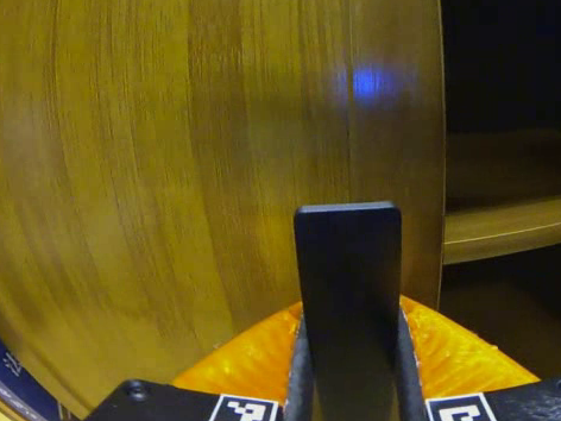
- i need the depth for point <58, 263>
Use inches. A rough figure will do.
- 6 in from the camera.
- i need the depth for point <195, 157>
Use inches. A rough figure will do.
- 5 in from the camera.
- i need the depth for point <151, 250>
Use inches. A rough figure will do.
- 6 in from the camera.
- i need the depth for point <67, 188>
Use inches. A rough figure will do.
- 6 in from the camera.
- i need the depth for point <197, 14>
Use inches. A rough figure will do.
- 4 in from the camera.
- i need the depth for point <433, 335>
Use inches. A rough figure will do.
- 4 in from the camera.
